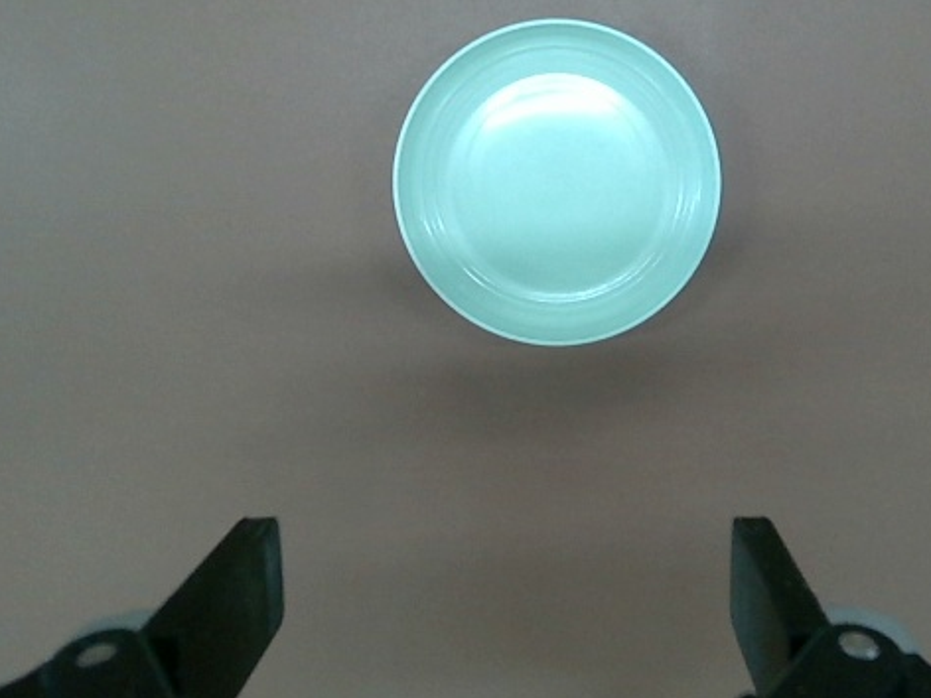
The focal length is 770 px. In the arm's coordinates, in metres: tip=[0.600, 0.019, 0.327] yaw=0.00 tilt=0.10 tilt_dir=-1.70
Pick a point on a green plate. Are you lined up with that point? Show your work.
Green plate: pixel (555, 182)
Spot straight below the gripper: (546, 247)
Error right in the picture ≈ 0.006 m
Error up in the picture ≈ 0.042 m
Picture right, in the arm's axes = (cos(yaw), sin(yaw)) = (cos(0.00), sin(0.00)) = (1.000, 0.000)
Picture up, in the arm's axes = (-sin(yaw), cos(yaw)) = (0.000, 1.000)
Move = error right × picture right + error up × picture up = 0.006 × (1.000, 0.000) + 0.042 × (0.000, 1.000) = (0.006, 0.042) m
Target = tip + move = (0.600, 0.019) + (0.006, 0.042) = (0.606, 0.061) m
Length of the move = √(0.006² + 0.042²) = 0.042 m
Lined up (within 0.02 m)? 0.042 ≥ 0.02, so no
